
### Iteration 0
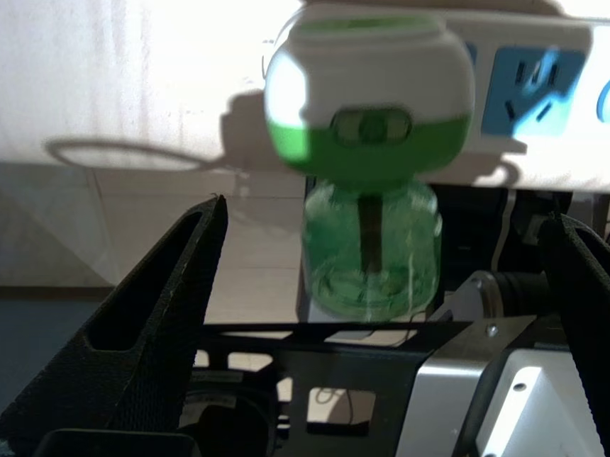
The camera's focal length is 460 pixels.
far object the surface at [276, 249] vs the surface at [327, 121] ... The surface at [276, 249].
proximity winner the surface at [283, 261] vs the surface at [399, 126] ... The surface at [399, 126].

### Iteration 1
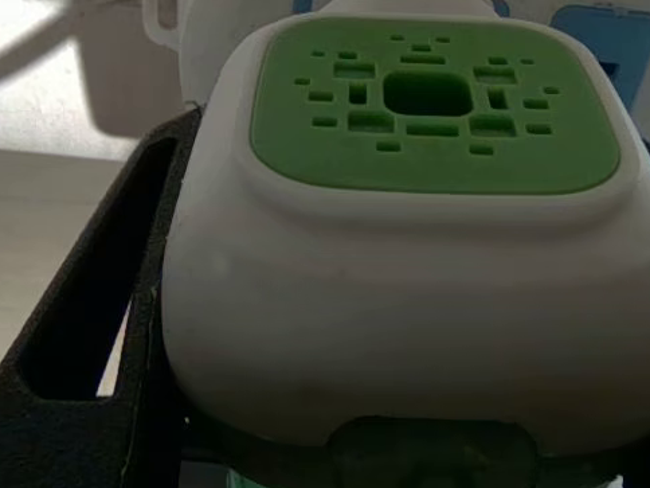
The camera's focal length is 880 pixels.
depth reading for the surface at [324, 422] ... 0.080 m.
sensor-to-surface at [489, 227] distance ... 0.077 m.

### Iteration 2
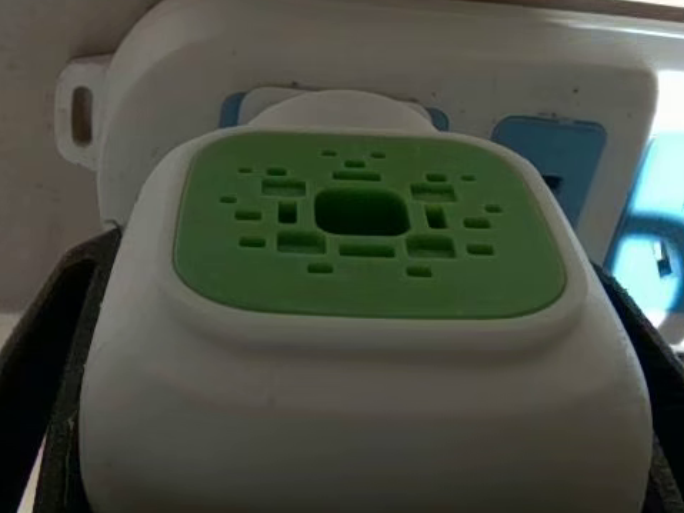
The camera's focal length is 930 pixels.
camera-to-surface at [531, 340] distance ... 0.080 m.
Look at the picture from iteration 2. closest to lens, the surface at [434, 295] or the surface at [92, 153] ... The surface at [434, 295].
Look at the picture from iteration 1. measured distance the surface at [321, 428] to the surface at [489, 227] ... 0.024 m.
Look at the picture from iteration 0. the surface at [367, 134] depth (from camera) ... 0.108 m.
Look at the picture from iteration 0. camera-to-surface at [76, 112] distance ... 0.228 m.
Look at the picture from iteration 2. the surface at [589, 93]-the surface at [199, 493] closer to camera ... The surface at [199, 493].
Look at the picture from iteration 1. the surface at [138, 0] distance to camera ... 0.175 m.
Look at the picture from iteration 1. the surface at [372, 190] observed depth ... 0.078 m.
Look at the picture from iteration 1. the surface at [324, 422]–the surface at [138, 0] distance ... 0.121 m.
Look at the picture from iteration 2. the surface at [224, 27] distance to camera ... 0.135 m.
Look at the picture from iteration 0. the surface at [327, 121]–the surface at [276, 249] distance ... 1.084 m.
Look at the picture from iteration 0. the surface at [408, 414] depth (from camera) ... 0.377 m.
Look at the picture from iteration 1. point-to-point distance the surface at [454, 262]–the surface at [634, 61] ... 0.091 m.
